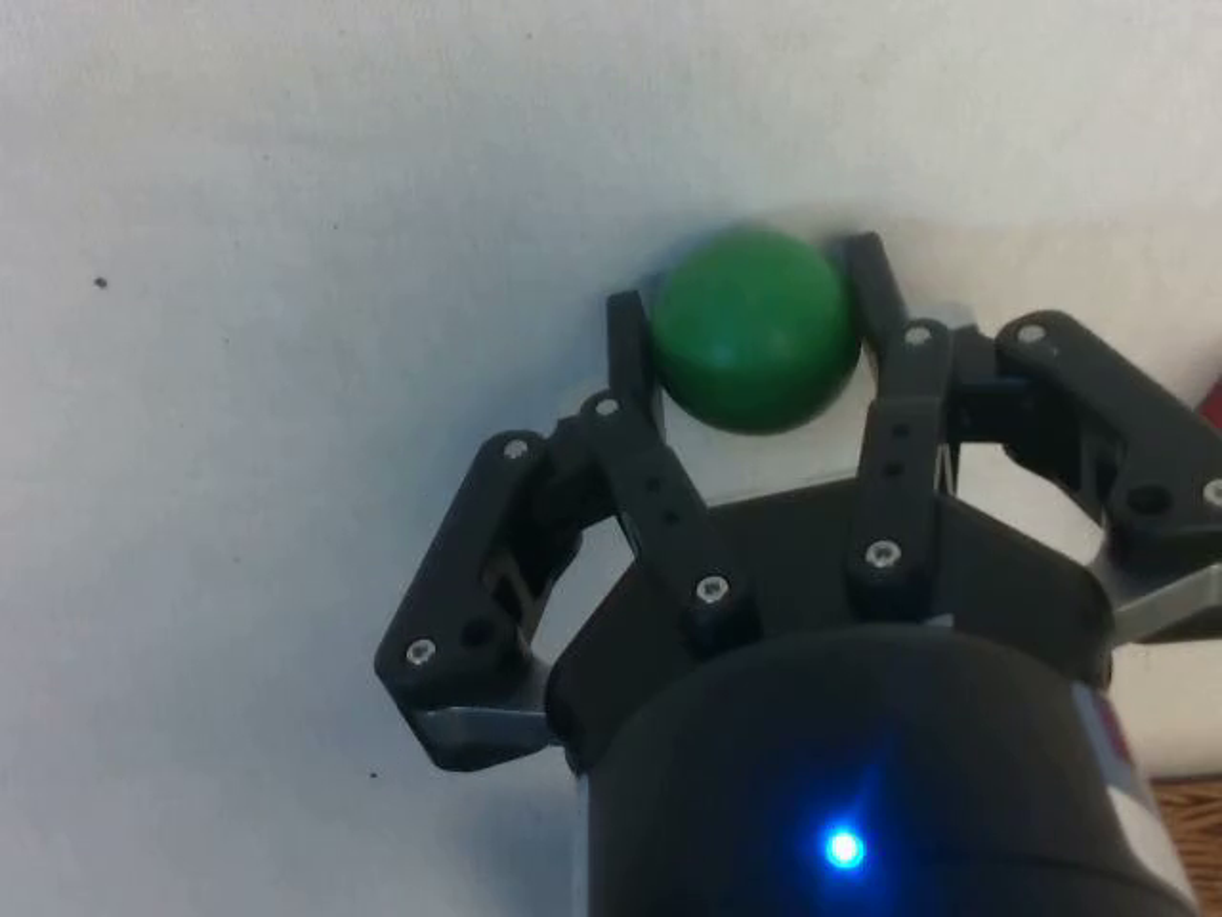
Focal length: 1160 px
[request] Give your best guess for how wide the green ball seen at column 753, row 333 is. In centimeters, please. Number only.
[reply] 4.0
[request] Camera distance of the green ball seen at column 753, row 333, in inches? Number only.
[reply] 8.8
